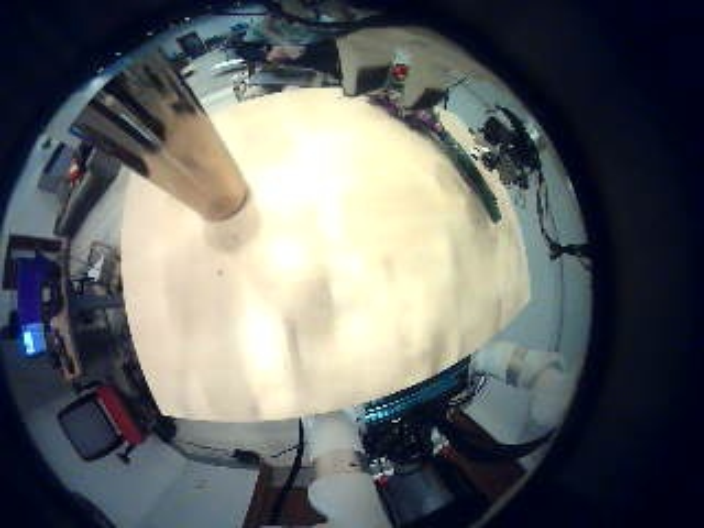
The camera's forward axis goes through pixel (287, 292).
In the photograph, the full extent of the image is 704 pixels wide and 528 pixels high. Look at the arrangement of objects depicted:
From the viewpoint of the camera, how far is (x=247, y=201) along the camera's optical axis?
26.6 centimetres

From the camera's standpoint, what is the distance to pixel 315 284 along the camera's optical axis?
0.260 meters

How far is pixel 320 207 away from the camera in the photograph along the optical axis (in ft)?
0.843

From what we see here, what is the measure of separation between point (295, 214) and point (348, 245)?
0.102 metres

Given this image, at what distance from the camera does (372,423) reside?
31.8 centimetres

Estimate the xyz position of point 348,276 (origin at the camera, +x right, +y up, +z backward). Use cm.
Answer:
(9.4, 2.7, -25.5)

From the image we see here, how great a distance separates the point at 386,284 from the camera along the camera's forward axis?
250 mm

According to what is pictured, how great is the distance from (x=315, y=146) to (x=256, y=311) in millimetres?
340

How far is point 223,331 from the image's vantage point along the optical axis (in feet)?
0.896

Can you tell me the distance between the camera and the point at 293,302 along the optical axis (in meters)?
0.263

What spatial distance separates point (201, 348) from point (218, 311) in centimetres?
8.5

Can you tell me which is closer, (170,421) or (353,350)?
(353,350)

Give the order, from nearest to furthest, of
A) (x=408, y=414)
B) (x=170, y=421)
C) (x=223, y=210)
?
(x=223, y=210), (x=408, y=414), (x=170, y=421)

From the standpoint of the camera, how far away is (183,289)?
0.912 feet

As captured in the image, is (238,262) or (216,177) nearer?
(216,177)

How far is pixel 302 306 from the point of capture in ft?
0.859

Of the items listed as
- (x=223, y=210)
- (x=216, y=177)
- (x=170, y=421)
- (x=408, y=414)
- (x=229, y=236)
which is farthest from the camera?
(x=170, y=421)

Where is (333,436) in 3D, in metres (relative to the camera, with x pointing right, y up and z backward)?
(0.072, -0.242, -0.214)

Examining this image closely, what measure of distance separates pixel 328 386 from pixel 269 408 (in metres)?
0.120

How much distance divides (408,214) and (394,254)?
0.287ft

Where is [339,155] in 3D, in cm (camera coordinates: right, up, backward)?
(9.6, 26.9, -25.2)

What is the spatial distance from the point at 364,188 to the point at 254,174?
0.205 m
